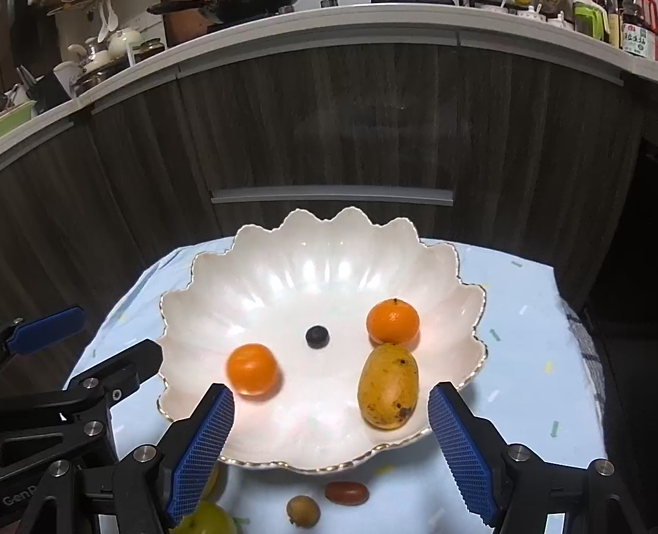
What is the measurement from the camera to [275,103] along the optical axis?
60.7cm

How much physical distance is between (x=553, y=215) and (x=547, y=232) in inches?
1.82

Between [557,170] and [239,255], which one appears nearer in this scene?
[239,255]

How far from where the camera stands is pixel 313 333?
294 mm

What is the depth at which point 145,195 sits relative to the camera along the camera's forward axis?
2.715ft

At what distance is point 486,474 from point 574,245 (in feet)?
2.547

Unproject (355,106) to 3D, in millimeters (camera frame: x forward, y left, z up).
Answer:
(580, -49, 312)

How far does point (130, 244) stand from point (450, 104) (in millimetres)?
1002

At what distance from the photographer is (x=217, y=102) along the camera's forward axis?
62.4cm

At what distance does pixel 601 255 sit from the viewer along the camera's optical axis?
0.572 meters

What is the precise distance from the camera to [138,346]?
0.128 meters

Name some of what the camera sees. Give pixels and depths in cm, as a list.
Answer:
- mango [389, 385]: 21.2 cm
- white scalloped bowl [326, 258]: 36.2 cm
- dark blueberry [317, 335]: 29.2 cm
- tangerine [252, 368]: 24.2 cm
- green apple [207, 532]: 14.1 cm

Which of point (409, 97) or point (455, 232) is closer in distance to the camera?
point (409, 97)

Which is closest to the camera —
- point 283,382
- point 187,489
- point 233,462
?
point 187,489

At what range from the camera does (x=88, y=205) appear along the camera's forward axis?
760 millimetres

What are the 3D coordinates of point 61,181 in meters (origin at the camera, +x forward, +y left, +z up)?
(0.650, 0.726, 0.257)

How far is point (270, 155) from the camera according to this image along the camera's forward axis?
0.686 metres

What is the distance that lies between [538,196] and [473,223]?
163mm
